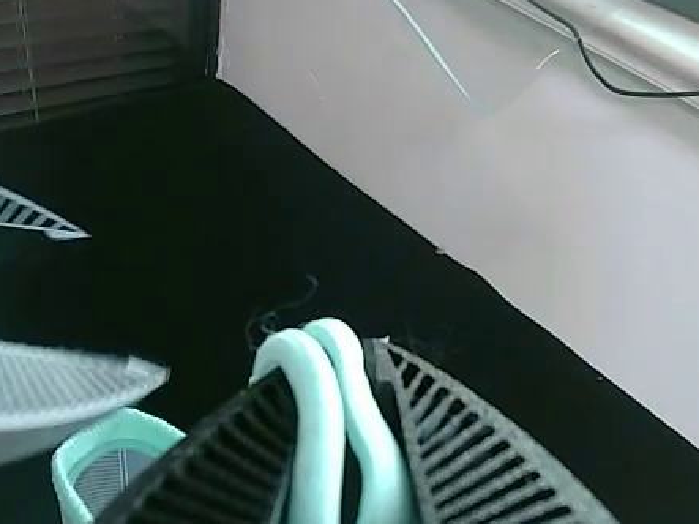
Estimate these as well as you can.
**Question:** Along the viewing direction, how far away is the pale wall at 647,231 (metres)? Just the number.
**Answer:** 0.466

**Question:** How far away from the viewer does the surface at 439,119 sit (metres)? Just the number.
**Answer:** 0.582

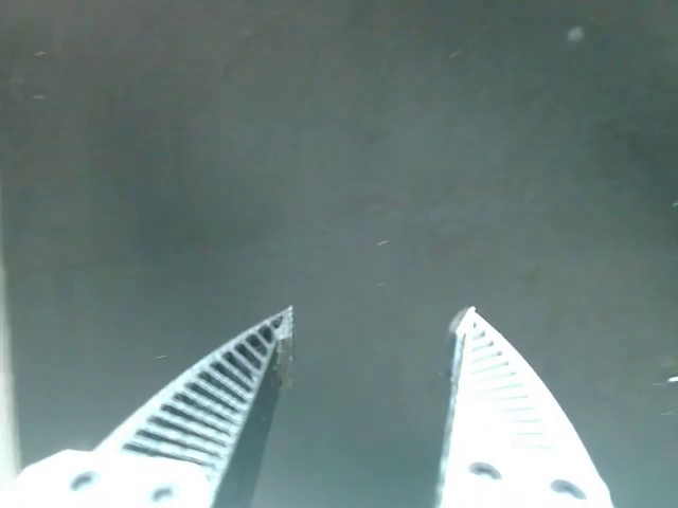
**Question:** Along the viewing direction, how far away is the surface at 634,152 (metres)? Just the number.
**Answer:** 0.288

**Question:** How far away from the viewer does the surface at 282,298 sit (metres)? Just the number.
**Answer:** 0.360

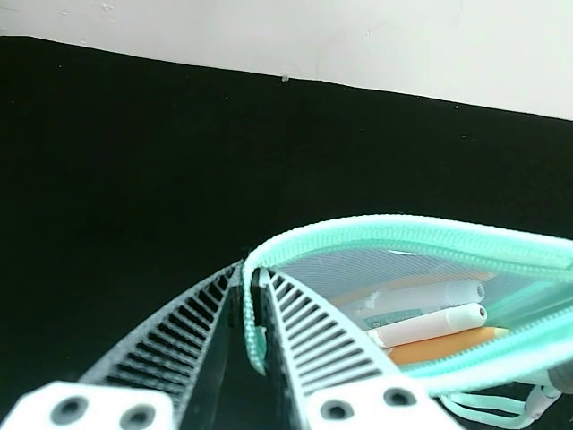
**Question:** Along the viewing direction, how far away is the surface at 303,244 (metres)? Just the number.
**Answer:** 0.142

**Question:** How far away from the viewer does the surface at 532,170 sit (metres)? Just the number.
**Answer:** 0.338

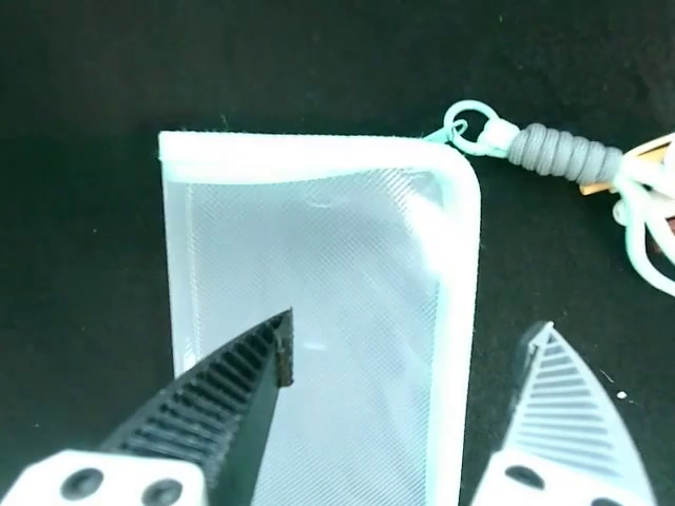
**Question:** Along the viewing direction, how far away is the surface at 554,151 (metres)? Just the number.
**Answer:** 0.178

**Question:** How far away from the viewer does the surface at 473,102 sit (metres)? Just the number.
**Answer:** 0.193

